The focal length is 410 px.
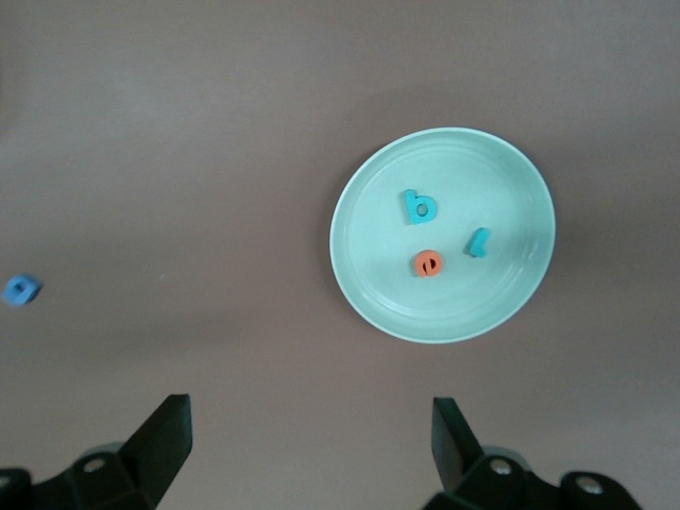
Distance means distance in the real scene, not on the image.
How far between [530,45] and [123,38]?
340 millimetres

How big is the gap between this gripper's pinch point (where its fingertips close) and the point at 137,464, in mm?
69

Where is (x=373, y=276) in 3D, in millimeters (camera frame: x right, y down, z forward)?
(30, 19, 395)

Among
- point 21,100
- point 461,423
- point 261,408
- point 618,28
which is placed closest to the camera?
point 461,423

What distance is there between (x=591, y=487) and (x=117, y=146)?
411 mm

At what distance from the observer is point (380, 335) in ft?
1.38

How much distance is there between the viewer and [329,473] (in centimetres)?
47.7

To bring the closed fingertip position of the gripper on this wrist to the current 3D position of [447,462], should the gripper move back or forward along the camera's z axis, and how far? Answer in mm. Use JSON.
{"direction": "back", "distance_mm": 37}

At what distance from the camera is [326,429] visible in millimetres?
458

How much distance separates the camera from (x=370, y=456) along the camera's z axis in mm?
467

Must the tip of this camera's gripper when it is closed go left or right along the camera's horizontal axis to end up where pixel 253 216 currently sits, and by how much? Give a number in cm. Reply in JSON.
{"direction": "left", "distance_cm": 7.3}

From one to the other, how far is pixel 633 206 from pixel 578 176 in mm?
61

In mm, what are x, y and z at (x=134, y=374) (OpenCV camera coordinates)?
(-226, 128, 444)

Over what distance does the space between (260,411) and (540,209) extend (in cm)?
35.2

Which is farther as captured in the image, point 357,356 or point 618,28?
point 357,356

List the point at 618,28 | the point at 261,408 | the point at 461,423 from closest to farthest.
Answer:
the point at 461,423 < the point at 618,28 < the point at 261,408

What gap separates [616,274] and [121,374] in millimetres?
520

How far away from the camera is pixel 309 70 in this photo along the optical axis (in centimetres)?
34.7

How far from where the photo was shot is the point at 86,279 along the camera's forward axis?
1.350 ft

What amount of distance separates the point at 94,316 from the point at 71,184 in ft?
0.45

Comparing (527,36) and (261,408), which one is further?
(261,408)

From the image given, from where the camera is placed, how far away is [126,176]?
37.9cm

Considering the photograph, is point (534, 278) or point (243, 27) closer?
point (243, 27)

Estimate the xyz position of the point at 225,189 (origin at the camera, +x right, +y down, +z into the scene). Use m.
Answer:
(-0.108, -0.062, 0.380)

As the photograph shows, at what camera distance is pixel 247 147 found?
0.37 meters

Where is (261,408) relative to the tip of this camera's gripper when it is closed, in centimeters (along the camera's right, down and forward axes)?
(-7.8, 10.8, 28.9)

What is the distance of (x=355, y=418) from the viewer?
1.485 ft
